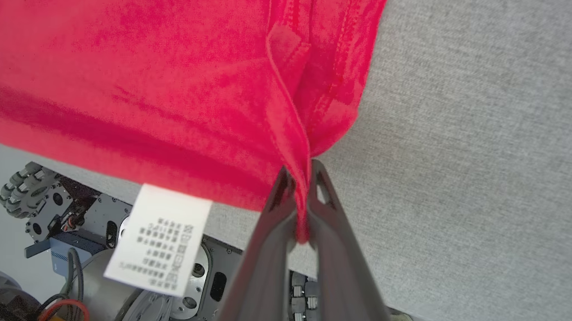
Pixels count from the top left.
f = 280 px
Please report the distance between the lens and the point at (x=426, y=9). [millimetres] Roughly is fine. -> about 112 mm
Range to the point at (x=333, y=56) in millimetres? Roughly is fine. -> about 129 mm
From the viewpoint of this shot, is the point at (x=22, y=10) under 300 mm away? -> yes
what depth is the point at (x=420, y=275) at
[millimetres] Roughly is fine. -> about 157 mm
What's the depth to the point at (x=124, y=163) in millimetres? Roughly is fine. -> about 170 mm
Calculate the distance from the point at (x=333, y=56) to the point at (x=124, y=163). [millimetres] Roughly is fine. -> about 138 mm
